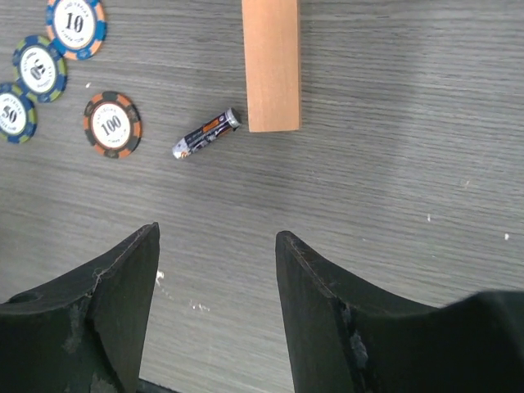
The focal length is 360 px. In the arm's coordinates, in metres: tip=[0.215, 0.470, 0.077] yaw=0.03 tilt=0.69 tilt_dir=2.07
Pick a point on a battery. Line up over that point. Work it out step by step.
Battery: pixel (224, 123)
Going straight down, the gripper lands at: (254, 201)
Gap right in the picture ≈ -0.014 m
Gap up in the picture ≈ 0.043 m
Picture right, in the arm's axes = (cos(yaw), sin(yaw)) = (cos(0.03), sin(0.03)) = (1.000, 0.030)
Picture up, in the arm's axes = (-sin(yaw), cos(yaw)) = (-0.030, 1.000)
Move = gap right * picture right + gap up * picture up = -0.014 * (1.000, 0.030) + 0.043 * (-0.030, 1.000) = (-0.015, 0.043) m
Goal = tip + move = (0.215, 0.470) + (-0.015, 0.043) = (0.200, 0.513) m
Length of the move = sqrt((-0.015)^2 + 0.043^2) = 0.046 m
Already lined up (within 0.02 m)? 0.046 >= 0.02, so no
